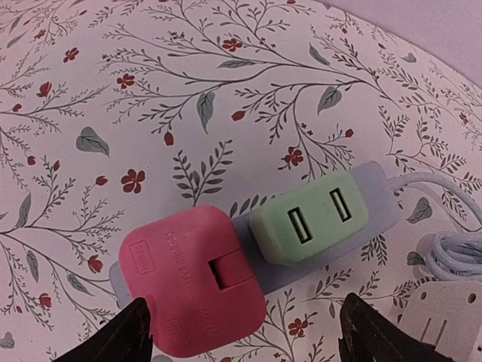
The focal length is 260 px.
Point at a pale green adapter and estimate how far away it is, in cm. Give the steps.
Location: (306, 220)
Edge pixels: (295, 189), (323, 251)
Apparent span = √((323 - 295)² + (251 - 189)²) = 68 px
Actual span ≈ 2.4 cm
Distance = focal length × actual span / apparent span = 260 × 2.4 / 68 = 9.2 cm
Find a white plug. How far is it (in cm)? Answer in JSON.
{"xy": [442, 314], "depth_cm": 10.0}
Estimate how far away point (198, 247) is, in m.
0.108
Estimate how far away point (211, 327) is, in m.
0.100
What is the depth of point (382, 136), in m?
0.185
